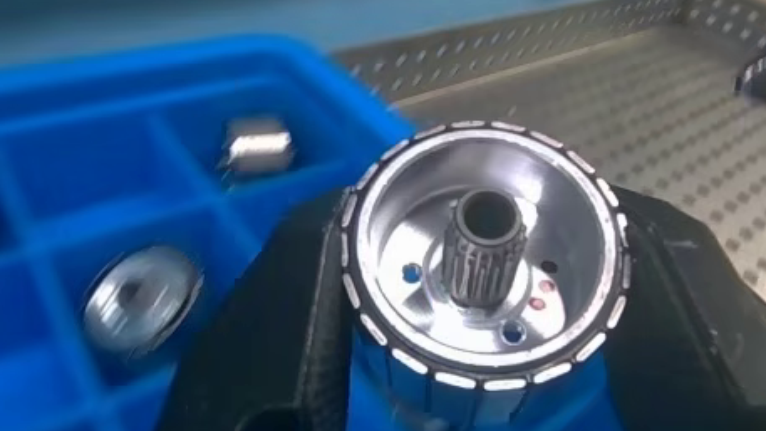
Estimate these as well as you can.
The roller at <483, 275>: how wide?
3.4 cm.
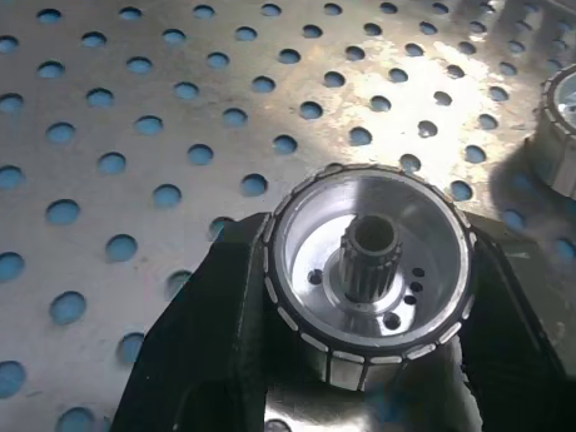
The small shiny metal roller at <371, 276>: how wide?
3.9 cm.
